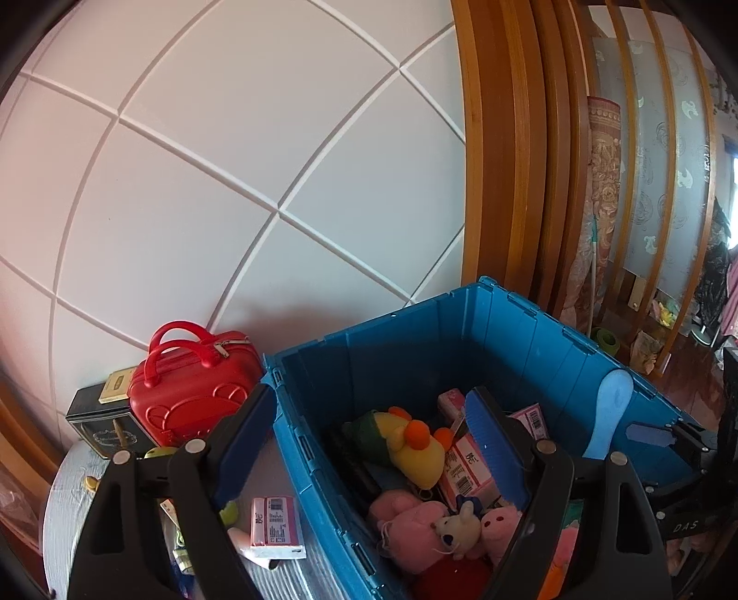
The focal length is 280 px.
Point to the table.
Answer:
(69, 508)

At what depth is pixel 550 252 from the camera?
705 mm

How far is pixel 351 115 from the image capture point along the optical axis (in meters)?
0.478

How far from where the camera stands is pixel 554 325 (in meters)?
0.364

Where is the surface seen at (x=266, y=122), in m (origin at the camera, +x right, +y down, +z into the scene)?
(-0.192, -0.360, 0.423)

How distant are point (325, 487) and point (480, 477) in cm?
23.8

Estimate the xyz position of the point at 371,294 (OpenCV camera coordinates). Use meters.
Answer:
(0.007, -0.045, 0.712)

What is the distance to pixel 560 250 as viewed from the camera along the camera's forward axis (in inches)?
29.87

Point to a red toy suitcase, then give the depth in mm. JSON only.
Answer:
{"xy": [194, 383], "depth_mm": 427}

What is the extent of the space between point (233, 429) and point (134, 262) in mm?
569

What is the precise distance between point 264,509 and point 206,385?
0.789ft

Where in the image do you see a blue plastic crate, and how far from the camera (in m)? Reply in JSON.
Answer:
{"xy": [544, 333], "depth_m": 0.382}

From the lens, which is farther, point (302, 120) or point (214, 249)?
point (214, 249)

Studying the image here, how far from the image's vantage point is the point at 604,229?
78.9 centimetres

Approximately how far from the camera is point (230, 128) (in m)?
0.400

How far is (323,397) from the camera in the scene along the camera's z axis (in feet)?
1.413

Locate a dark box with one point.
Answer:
(106, 420)

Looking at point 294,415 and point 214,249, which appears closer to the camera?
point 294,415

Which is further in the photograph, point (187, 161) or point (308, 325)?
point (308, 325)

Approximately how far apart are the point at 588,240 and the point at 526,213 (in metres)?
0.465

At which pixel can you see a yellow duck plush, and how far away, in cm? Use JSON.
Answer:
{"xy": [415, 448], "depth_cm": 36.7}

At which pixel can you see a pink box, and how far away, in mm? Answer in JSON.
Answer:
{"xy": [277, 522], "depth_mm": 347}

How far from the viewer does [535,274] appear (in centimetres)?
75.0
